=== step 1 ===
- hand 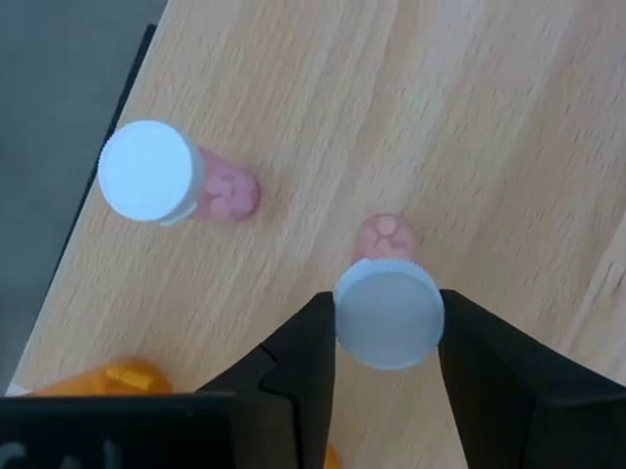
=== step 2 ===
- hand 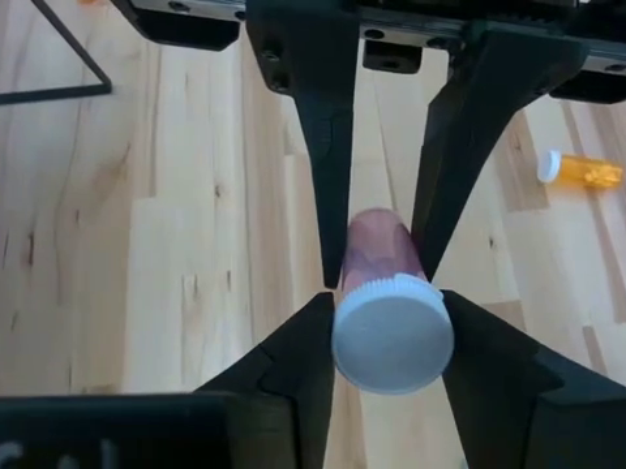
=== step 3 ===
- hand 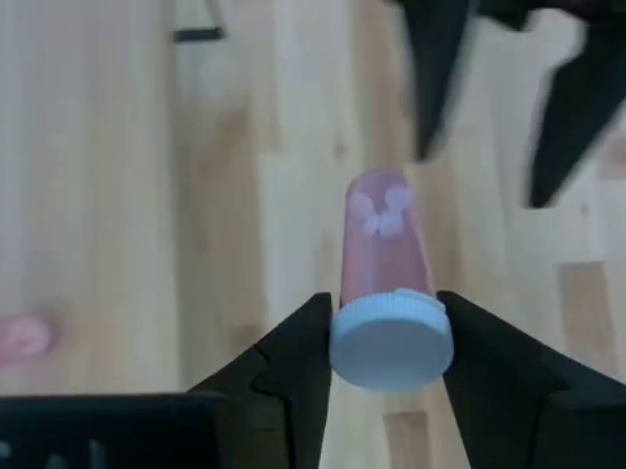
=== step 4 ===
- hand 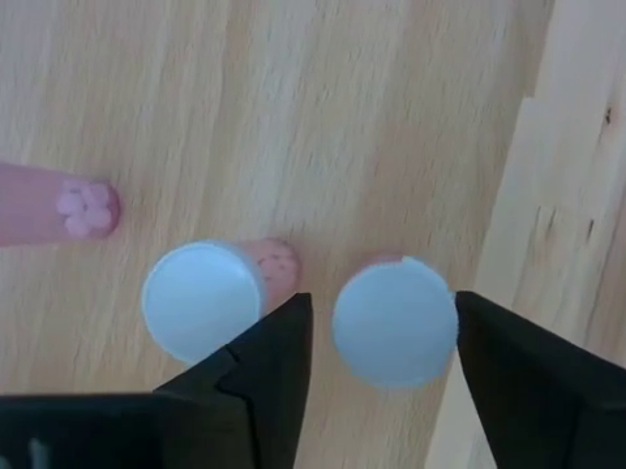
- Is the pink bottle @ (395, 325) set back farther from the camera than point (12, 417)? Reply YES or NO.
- YES
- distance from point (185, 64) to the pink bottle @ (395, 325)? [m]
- ~0.119 meters
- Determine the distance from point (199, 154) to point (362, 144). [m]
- ~0.058 meters
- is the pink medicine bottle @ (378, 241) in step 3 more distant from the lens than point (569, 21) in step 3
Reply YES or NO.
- NO
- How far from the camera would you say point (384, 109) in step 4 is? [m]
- ~0.144 meters
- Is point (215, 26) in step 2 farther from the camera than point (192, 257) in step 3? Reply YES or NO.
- NO
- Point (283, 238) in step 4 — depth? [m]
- ~0.150 meters
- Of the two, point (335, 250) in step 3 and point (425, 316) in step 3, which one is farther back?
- point (335, 250) in step 3
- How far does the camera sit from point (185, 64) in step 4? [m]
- ~0.152 meters
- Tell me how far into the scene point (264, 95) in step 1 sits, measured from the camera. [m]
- ~0.169 meters
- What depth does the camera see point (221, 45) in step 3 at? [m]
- ~0.390 meters
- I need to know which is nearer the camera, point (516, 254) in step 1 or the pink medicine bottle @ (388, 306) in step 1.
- the pink medicine bottle @ (388, 306) in step 1
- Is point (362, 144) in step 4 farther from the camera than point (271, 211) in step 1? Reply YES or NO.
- NO
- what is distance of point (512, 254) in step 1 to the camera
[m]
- ~0.152 meters
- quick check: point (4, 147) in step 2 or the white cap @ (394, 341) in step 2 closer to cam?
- the white cap @ (394, 341) in step 2
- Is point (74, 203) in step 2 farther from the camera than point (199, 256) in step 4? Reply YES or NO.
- YES
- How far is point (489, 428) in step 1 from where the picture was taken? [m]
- ~0.071 meters
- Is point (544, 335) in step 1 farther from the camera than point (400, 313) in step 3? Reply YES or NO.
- YES
